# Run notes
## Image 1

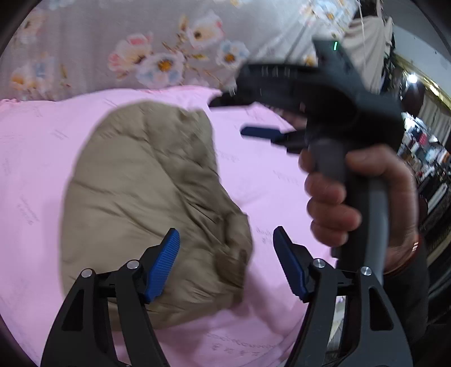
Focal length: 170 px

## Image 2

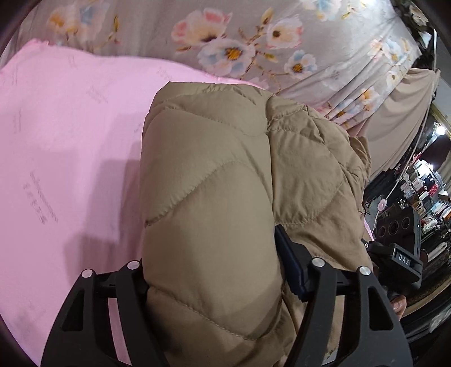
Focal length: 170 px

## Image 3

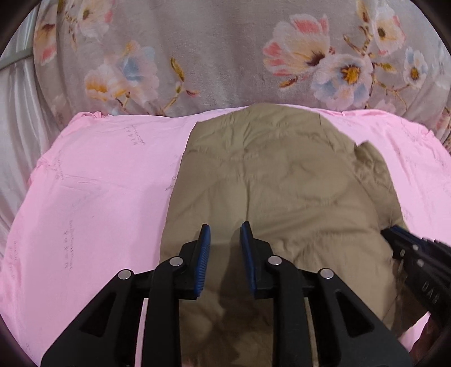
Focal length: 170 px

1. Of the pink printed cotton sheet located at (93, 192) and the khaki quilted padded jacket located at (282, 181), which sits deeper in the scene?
the pink printed cotton sheet
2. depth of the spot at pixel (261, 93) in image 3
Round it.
~0.40 m
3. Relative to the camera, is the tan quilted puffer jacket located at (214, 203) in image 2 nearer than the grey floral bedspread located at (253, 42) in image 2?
yes
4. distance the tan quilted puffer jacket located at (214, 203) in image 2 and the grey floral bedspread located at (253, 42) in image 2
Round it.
~0.70 m
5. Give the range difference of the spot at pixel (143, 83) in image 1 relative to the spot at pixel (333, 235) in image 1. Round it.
~0.52 m
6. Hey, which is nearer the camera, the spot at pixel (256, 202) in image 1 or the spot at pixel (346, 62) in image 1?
the spot at pixel (346, 62) in image 1
